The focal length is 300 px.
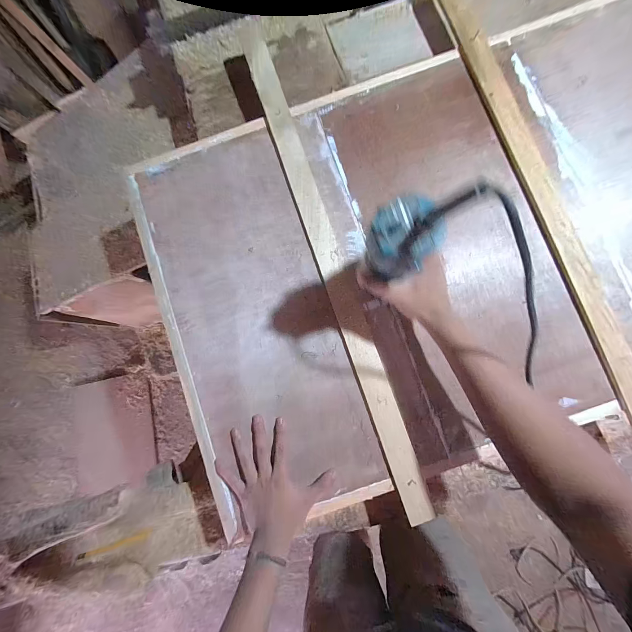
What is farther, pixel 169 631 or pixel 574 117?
pixel 169 631

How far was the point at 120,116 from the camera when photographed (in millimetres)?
825

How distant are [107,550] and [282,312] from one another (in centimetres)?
55.2

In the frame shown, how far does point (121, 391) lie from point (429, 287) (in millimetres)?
1419

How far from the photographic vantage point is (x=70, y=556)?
546mm

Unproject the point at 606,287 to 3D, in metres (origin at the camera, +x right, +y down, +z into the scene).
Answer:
(0.461, -0.045, 0.470)

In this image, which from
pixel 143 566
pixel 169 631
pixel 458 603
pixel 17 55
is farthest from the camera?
pixel 17 55

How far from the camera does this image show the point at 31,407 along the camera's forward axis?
1354 mm

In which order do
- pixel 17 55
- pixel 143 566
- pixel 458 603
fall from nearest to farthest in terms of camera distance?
pixel 458 603 → pixel 143 566 → pixel 17 55

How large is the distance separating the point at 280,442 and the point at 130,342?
4.047 ft

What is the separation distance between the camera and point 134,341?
1393mm

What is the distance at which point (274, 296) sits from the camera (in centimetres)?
50.0

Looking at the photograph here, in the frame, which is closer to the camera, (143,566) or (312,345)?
(312,345)

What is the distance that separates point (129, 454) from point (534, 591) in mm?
1662

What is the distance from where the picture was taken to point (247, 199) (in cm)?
52.5

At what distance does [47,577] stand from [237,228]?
2.399 feet

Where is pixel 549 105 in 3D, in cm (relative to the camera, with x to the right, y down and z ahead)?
(39.7, -35.8, 50.5)

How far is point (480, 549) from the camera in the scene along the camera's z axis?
1148mm

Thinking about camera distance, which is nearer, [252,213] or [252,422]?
[252,422]

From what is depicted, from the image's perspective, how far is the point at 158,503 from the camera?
566 millimetres

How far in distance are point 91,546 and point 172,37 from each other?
100.2 centimetres

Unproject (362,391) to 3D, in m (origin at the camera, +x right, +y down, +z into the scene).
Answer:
(0.074, 0.120, 0.472)

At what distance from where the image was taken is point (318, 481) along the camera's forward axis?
452mm
